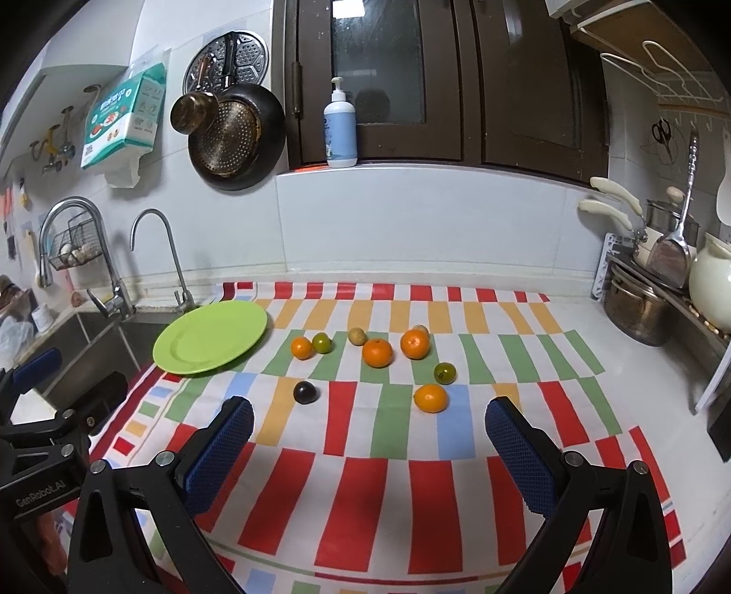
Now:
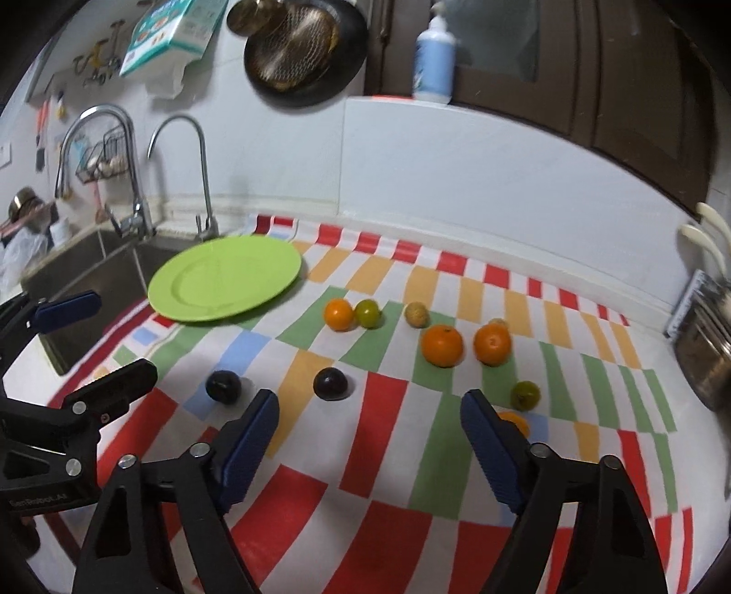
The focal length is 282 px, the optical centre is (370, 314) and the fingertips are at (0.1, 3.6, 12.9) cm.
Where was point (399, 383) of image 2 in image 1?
[351, 384]
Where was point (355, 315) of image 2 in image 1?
[312, 346]
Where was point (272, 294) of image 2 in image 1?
[250, 343]
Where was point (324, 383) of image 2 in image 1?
[300, 391]
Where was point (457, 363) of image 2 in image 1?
[390, 362]
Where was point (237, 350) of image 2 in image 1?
[235, 386]
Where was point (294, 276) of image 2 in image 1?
[264, 327]
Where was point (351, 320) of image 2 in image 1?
[310, 350]
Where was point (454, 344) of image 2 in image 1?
[385, 350]
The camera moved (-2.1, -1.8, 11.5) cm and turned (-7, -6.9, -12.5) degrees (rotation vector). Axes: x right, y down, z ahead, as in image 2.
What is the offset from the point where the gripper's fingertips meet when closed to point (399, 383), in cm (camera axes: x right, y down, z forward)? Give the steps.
Match in image 1: (351, 384)
Lens distortion: small
Without the rotation = (351, 384) rotated by (7, 6.9, 12.5) degrees = (374, 346)
Shift in y = 346 − 383 = -37 px
Pixels from centre = 346 − 314 = 32 px
Depth = (focal length × move down − pixels from centre × move ahead) / shift = (282 × (-1.8) − 32 × 11.5) / (-37) = (-507.6 − 368) / (-37) = -875.6 / (-37) = 23.7 cm
Right of the camera ≈ 2.6 cm
Down from the camera ≈ 5.9 cm
Offset = (right, down, depth) − fingertips = (2.6, 5.9, 23.7) − (0.1, 3.6, 12.9) = (2.5, 2.3, 10.8) cm
Would closing now pinch that exact spot? no
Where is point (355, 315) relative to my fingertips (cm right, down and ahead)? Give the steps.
Match in image 1: (312, 346)
Lens distortion: small
Without the rotation = (312, 346) rotated by (7, 6.9, 12.5) degrees = (345, 302)
Shift in y = 302 − 315 = -13 px
Pixels from centre = 302 − 314 = -12 px
Depth = (focal length × move down − pixels from centre × move ahead) / shift = (282 × (-1.8) − (-12) × 11.5) / (-13) = (-507.6 − (-138)) / (-13) = -369.6 / (-13) = 28.4 cm
Right of the camera = (x − centre x) × depth / focal length = (355 − 370) × 28.4 / 282 = -1.5 cm
Down from the camera = (y − centre y) × depth / focal length = (315 − 314) × 28.4 / 282 = 0.1 cm
Offset = (right, down, depth) − fingertips = (-1.5, 0.1, 28.4) − (0.1, 3.6, 12.9) = (-1.6, -3.5, 15.5) cm
Would closing now pinch that exact spot? no
